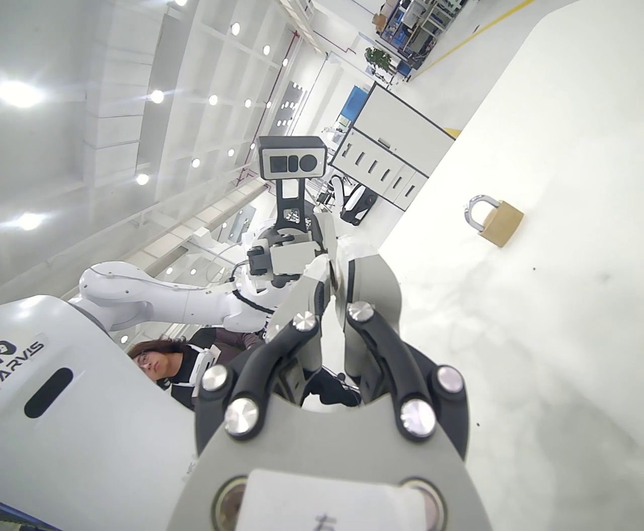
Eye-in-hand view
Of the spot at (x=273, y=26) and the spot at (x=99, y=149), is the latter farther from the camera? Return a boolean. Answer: false
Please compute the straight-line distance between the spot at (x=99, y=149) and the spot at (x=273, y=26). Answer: I'd say 400cm.
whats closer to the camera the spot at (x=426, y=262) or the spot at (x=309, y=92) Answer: The spot at (x=426, y=262) is the nearer one.
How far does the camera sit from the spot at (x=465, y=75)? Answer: About 292cm.
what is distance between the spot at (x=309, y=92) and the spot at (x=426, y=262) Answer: Roughly 678cm in a straight line.
